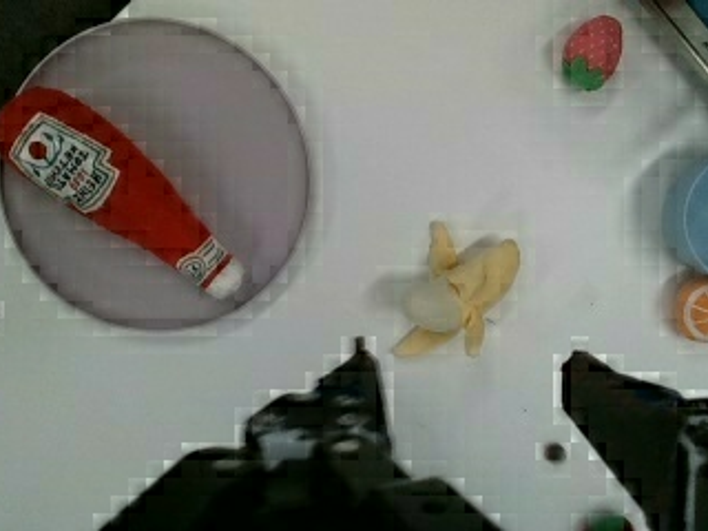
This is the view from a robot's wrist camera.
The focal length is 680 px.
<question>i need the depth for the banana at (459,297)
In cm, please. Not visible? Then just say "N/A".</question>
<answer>55.3 centimetres or so.</answer>
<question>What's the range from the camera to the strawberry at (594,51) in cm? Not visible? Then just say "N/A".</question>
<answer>Around 53.3 centimetres.</answer>
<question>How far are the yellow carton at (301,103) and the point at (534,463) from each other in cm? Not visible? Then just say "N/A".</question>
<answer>N/A</answer>
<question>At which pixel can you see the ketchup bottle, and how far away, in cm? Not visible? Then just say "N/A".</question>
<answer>(118,189), 49.8 centimetres</answer>
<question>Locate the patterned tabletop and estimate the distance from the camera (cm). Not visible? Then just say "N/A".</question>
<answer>N/A</answer>
